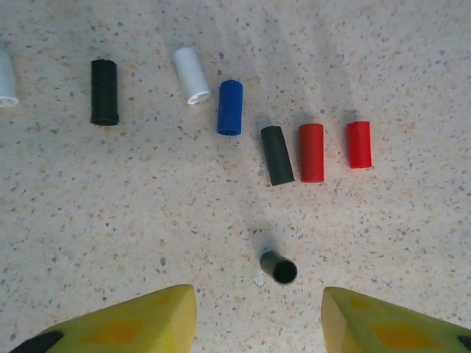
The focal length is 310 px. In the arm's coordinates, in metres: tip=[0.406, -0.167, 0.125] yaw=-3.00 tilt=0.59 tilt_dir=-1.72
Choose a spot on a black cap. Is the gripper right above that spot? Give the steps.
Black cap: at (279, 267)
Spot straight below the gripper: (226, 257)
Offset right in the picture ≈ 0.031 m
Offset up in the picture ≈ -0.003 m
Picture right, in the arm's axes = (cos(yaw), sin(yaw)) = (cos(-3.00), sin(-3.00)) = (-0.990, -0.141)
Picture up, in the arm's axes = (-sin(yaw), cos(yaw)) = (0.141, -0.990)
Move = offset right × picture right + offset up × picture up = 0.031 × (-0.990, -0.141) + (-0.003) × (0.141, -0.990) = (-0.031, -0.001) m
Target = tip + move = (0.406, -0.167) + (-0.031, -0.001) = (0.375, -0.168) m
Distance to move = √((-0.031)² + (-0.001)²) = 0.031 m
Lined up (within 0.02 m)? 0.031 ≥ 0.02, so no
